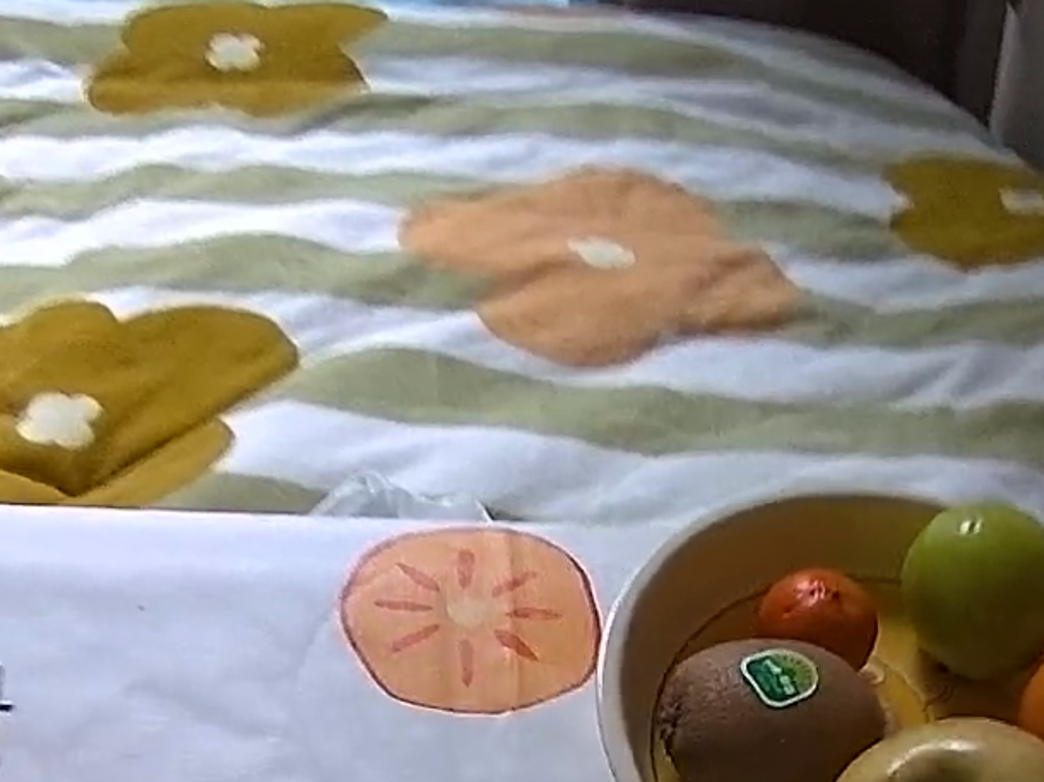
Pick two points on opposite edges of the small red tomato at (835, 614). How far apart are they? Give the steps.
Physical size ~ 3.5 cm
Edges: (766, 591), (876, 629)
Size in the image = sqrt((876 - 766)**2 + (629 - 591)**2) = 116 px
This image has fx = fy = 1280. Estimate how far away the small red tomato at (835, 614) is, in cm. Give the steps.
Distance = focal length * physical size / size in the image = 1280 * 3.5 / 116 = 38.6 cm
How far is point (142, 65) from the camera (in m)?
1.103
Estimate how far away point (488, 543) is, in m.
0.423
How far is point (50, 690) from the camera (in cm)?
35.8
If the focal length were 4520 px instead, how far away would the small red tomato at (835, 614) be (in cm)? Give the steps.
Distance = focal length * physical size / size in the image = 4520 * 3.5 / 116 = 136.4 cm
